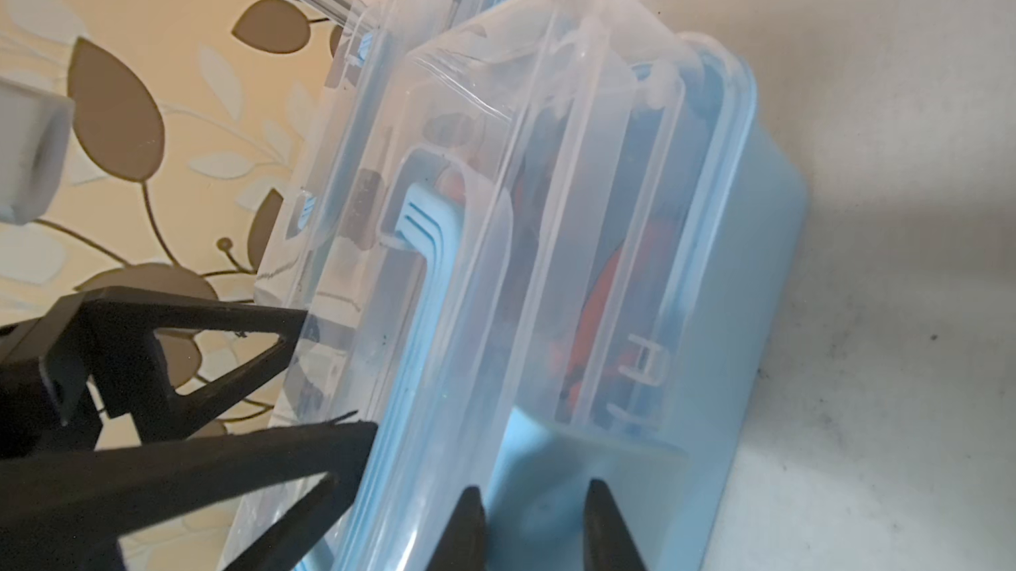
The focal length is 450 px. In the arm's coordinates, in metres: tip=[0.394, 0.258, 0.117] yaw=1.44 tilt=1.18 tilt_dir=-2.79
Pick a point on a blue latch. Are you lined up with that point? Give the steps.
Blue latch: pixel (601, 460)
Spot straight below the gripper: (519, 517)
Offset right in the picture ≈ 0.014 m
Offset up in the picture ≈ 0.011 m
Picture right, in the arm's axes = (cos(yaw), sin(yaw)) = (cos(1.44), sin(1.44)) = (0.130, 0.991)
Picture up, in the arm's axes = (-sin(yaw), cos(yaw)) = (-0.991, 0.130)
Move = offset right * picture right + offset up * picture up = 0.014 * (0.130, 0.991) + 0.011 * (-0.991, 0.130) = (-0.009, 0.015) m
Goal = tip + move = (0.394, 0.258) + (-0.009, 0.015) = (0.385, 0.273) m
Distance to move = sqrt((-0.009)^2 + 0.015^2) = 0.017 m
Lined up (within 0.02 m)? 0.017 < 0.02, so yes
